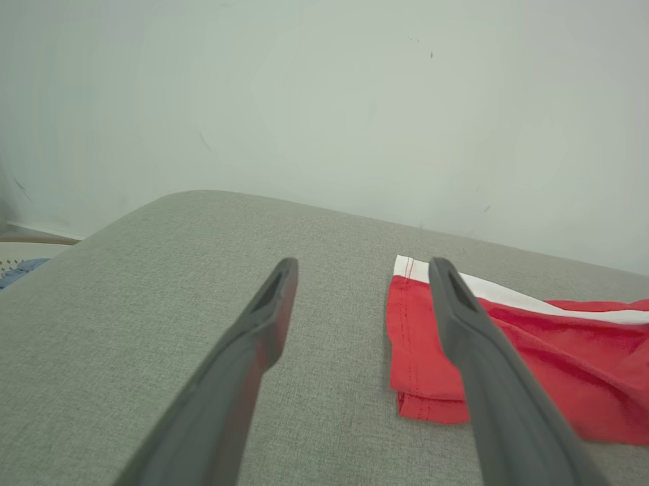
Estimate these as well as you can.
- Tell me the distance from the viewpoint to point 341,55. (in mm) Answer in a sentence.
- Looking through the camera, point 341,55 is about 527 mm away.
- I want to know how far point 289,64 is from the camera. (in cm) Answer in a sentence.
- Looking through the camera, point 289,64 is about 54.6 cm away.
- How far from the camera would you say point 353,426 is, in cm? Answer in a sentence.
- In this image, the depth of point 353,426 is roughly 20.4 cm.
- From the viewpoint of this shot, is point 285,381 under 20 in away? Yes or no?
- yes
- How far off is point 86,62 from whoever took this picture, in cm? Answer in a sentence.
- Relative to the camera, point 86,62 sits at a depth of 59.6 cm.
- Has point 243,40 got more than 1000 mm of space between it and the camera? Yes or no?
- no
